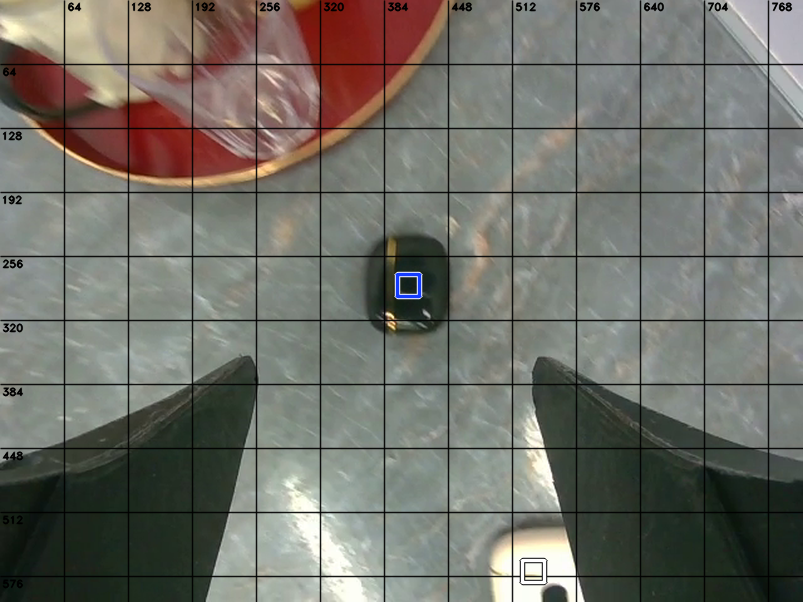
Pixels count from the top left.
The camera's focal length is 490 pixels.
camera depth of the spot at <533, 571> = 22 cm
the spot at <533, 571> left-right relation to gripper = right
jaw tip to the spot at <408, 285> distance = 10 cm
